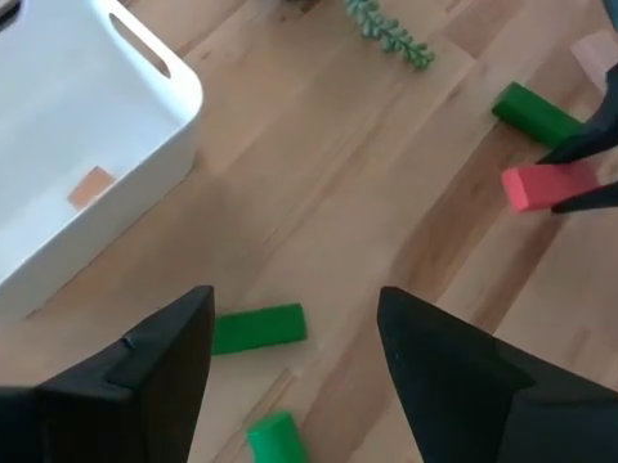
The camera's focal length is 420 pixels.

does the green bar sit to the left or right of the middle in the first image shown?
right

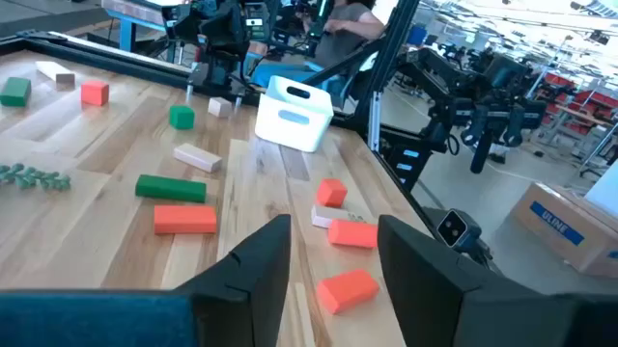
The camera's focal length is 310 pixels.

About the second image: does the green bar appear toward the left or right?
left

